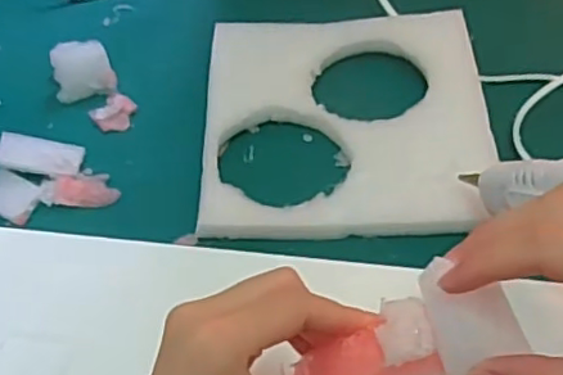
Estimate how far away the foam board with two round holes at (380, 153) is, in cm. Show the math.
Edge pixels: (201, 155), (498, 155)
Physical size ≈ 18.8 cm
Size in the image = 498 − 201 = 297 px
Focal length ≈ 770 px
Distance from the camera = focal length × physical size ÷ size in the image = 770 × 18.8 ÷ 297 = 48.7 cm
